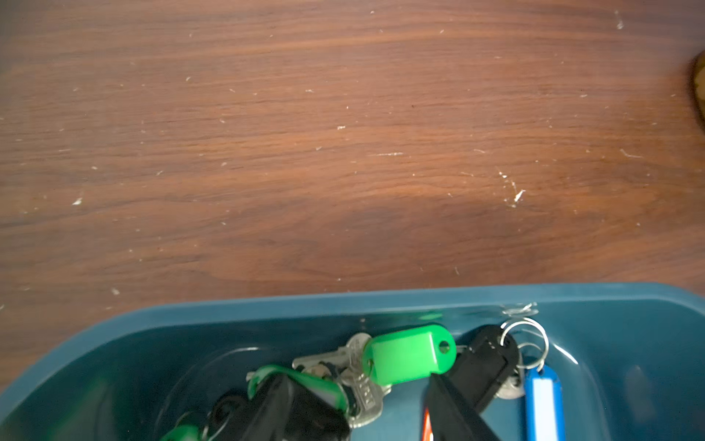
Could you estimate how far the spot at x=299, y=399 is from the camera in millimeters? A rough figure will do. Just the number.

106

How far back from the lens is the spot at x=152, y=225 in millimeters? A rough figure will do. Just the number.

135

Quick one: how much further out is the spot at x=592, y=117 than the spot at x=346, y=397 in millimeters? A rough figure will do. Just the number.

70

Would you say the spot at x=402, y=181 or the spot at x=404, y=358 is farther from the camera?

spot at x=402, y=181

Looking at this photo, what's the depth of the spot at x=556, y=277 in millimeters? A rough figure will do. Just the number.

153

